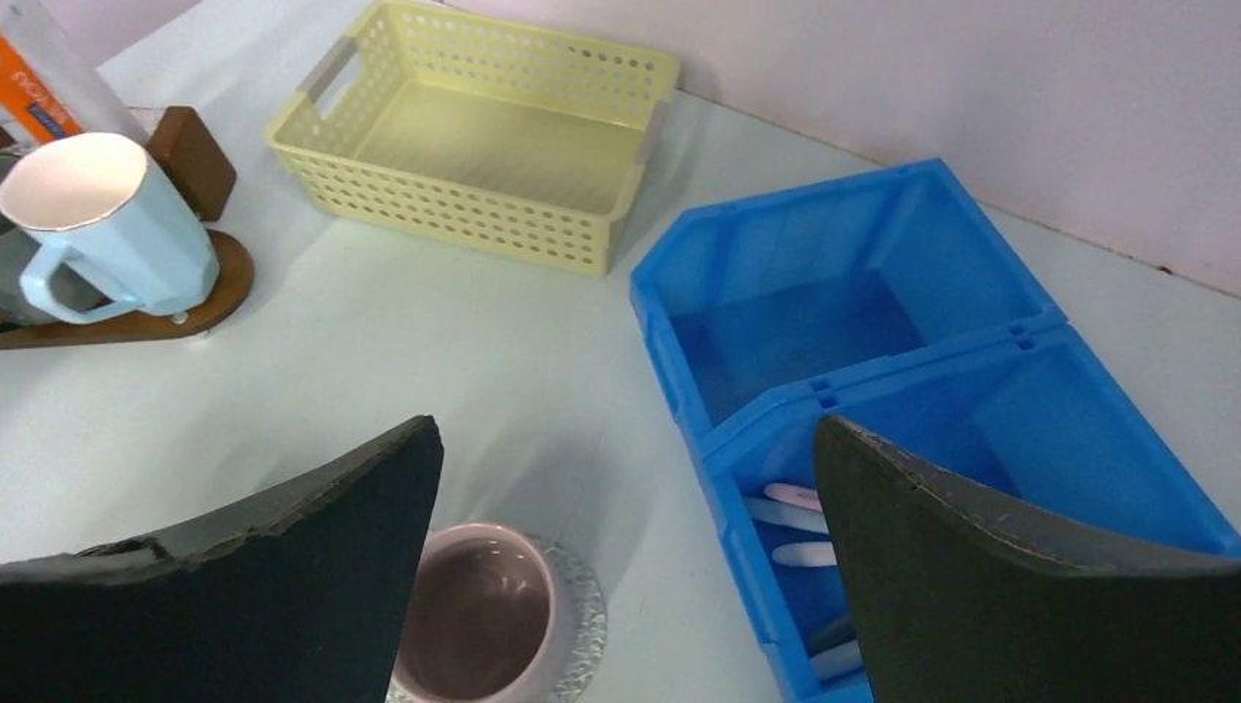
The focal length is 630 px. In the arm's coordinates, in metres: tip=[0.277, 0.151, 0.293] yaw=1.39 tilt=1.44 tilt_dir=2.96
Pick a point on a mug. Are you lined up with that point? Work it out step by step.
Mug: pixel (92, 201)
Spot straight below the gripper: (625, 621)
Error right in the picture ≈ -0.342 m
Error up in the picture ≈ 0.231 m
Picture right, in the arm's axes = (cos(yaw), sin(yaw)) = (cos(1.39), sin(1.39)) = (0.180, 0.984)
Picture up, in the arm's axes = (-sin(yaw), cos(yaw)) = (-0.984, 0.180)
Move = error right × picture right + error up × picture up = -0.342 × (0.180, 0.984) + 0.231 × (-0.984, 0.180) = (-0.289, -0.295) m
Target = tip + move = (0.277, 0.151) + (-0.289, -0.295) = (-0.012, -0.144) m
Distance to move = √((-0.289)² + (-0.295)²) = 0.413 m
Lined up (within 0.02 m)? 0.413 ≥ 0.02, so no
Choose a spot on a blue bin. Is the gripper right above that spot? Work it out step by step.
Blue bin: pixel (833, 281)
Spot straight below the gripper: (625, 621)
Error right in the picture ≈ 0.175 m
Error up in the picture ≈ 0.264 m
Picture right, in the arm's axes = (cos(yaw), sin(yaw)) = (cos(1.39), sin(1.39)) = (0.180, 0.984)
Picture up, in the arm's axes = (-sin(yaw), cos(yaw)) = (-0.984, 0.180)
Move = error right × picture right + error up × picture up = 0.175 × (0.180, 0.984) + 0.264 × (-0.984, 0.180) = (-0.228, 0.220) m
Target = tip + move = (0.277, 0.151) + (-0.228, 0.220) = (0.049, 0.371) m
Distance to move = √((-0.228)² + 0.220²) = 0.317 m
Lined up (within 0.02 m)? 0.317 ≥ 0.02, so no
